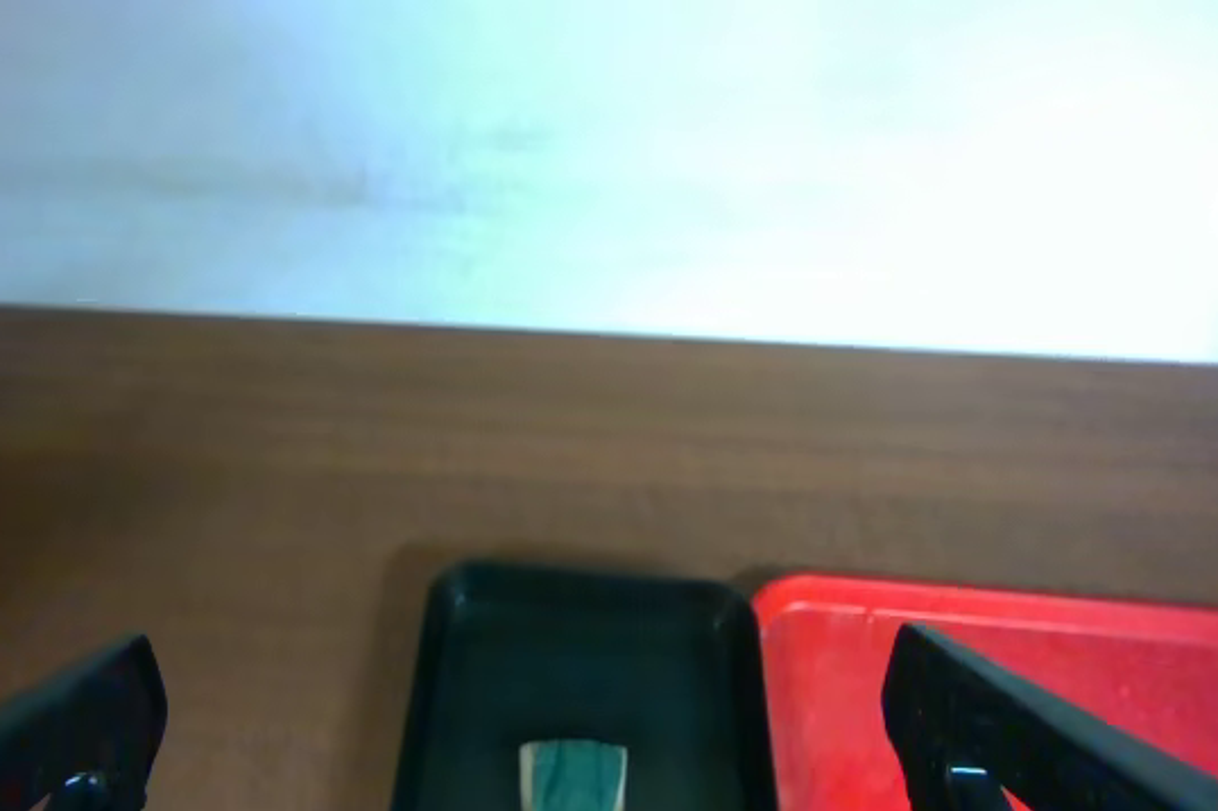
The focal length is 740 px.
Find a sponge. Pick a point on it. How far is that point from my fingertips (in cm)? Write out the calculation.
Where the fingertips would meet: at (522, 670), depth: about 9.5 cm
Sponge: at (573, 778), depth: about 36.9 cm
Ahead = object depth - fingertip depth = 36.9 - 9.5 = 27.4 cm
Right of the fingertips: about 2.3 cm
Down from the fingertips: about 15.2 cm
Total distance = sqrt(ahead^2 + right^2 + down^2) = sqrt(27.4^2 + 2.3^2 + 15.2^2) = 31.4 cm
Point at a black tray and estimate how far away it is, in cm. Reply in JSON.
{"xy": [485, 683], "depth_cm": 42.5}
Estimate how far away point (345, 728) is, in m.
0.413
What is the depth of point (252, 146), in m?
0.503
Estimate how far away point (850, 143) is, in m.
0.477
